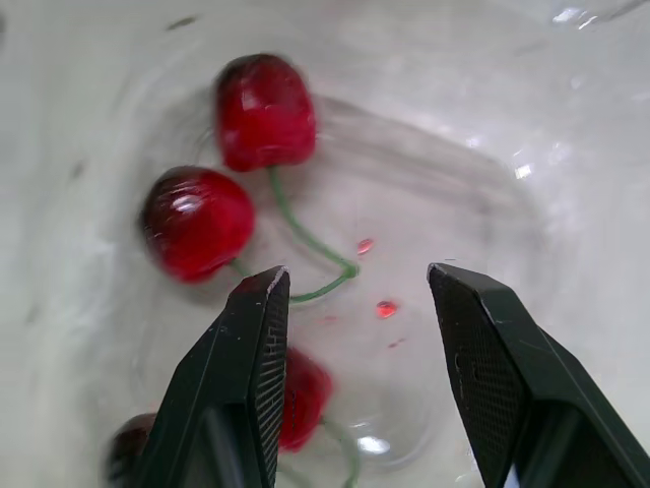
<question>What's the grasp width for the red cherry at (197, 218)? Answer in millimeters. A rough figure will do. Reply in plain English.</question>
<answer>It measures about 29 millimetres.</answer>
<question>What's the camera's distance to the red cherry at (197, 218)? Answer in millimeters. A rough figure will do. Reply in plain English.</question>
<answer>100 millimetres.</answer>
